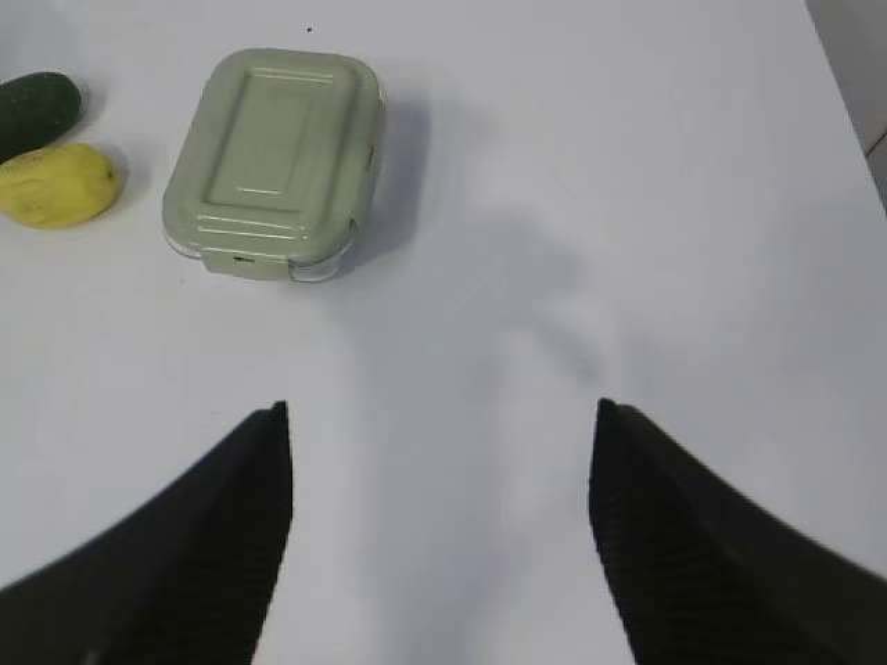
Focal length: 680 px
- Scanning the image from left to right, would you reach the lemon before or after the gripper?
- Before
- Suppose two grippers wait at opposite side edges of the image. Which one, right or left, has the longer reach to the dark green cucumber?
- Right
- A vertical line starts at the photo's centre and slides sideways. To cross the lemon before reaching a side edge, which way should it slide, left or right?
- Left
